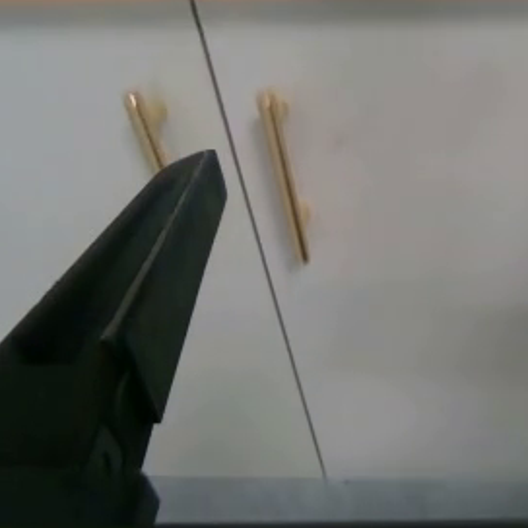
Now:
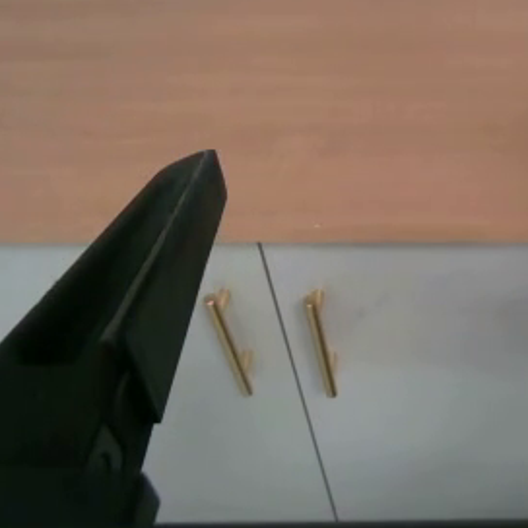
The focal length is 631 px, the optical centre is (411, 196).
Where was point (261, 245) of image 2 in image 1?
[195, 9]
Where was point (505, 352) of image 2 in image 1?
out of view
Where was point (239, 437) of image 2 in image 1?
[196, 360]
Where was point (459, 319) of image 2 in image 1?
[468, 150]
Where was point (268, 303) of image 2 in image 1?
[213, 123]
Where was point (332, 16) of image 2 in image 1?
out of view
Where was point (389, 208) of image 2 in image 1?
out of view
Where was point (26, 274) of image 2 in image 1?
out of view
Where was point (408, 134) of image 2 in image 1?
out of view
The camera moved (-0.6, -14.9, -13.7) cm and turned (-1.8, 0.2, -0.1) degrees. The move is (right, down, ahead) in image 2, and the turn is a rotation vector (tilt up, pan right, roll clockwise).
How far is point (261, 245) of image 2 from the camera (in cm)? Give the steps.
Same point in image 1: (195, 9)
Lens distortion: small
Without the rotation = (195, 9) rotated by (1.8, -0.2, 0.1) degrees = (191, -13)
Parallax in y = -13 - 245 = -258 px
Pixels from centre = -13 - 196 = -209 px
Depth = (focal length * move down - pixels from centre * move ahead) / parallax = (631 * (-14.9) - (-209) * (-13.7)) / (-258) = (-9401.9 - 2863.3) / (-258) = -12265.2 / (-258) = 47.5 cm
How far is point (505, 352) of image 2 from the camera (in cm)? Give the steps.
Same point in image 1: out of view, so can't triangulate
Depth by eye ~ 58.9 cm
